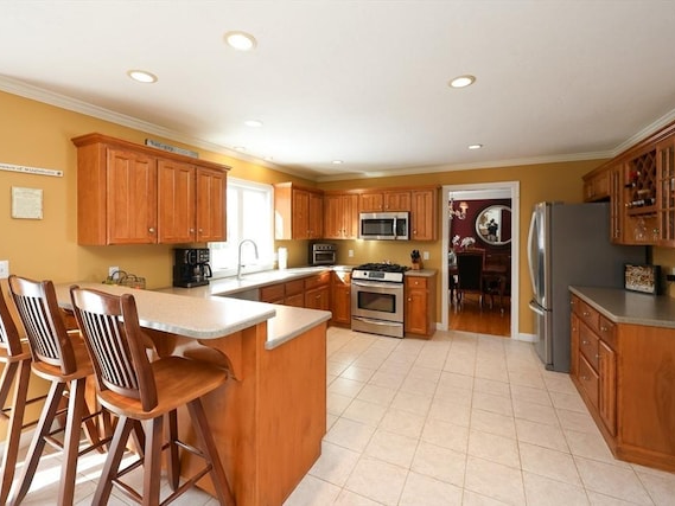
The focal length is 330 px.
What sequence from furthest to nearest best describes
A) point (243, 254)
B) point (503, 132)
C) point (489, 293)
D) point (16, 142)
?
point (489, 293) → point (243, 254) → point (503, 132) → point (16, 142)

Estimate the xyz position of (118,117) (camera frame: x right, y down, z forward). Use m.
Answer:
(-1.90, -1.17, 2.79)

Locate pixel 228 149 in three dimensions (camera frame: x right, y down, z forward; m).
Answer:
(-1.34, -1.26, 3.96)

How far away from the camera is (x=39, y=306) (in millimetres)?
1496

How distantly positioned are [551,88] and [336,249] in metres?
3.97

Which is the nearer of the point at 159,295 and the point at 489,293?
the point at 159,295

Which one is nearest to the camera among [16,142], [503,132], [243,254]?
[16,142]

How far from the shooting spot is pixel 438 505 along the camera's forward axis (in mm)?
1770

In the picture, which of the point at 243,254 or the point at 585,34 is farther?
the point at 243,254

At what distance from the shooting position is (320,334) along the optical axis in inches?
83.4

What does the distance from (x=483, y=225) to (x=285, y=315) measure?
24.7 ft

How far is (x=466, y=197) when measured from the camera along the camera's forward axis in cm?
832

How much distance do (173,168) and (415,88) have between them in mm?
2170

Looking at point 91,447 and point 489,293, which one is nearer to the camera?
point 91,447

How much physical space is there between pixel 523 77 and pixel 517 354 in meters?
3.19

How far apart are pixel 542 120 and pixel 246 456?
11.5 feet

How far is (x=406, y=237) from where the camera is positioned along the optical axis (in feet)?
16.3

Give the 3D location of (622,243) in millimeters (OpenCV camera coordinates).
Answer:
(2576, -85, 3034)

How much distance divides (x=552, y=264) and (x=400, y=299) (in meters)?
1.86

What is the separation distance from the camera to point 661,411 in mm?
2078

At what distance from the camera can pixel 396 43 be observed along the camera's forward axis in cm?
180

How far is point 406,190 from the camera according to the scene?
5.00m

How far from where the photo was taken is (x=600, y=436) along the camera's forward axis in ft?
7.88
